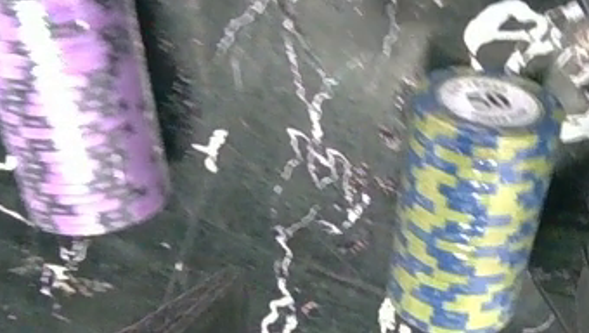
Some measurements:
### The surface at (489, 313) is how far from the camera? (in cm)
20.4 cm.

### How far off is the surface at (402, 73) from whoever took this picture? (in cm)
21.4 cm.

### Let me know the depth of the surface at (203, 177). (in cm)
25.1 cm.

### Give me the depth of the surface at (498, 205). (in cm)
18.4 cm.

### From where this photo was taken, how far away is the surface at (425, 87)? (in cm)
19.5 cm.

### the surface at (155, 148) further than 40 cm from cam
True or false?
False.

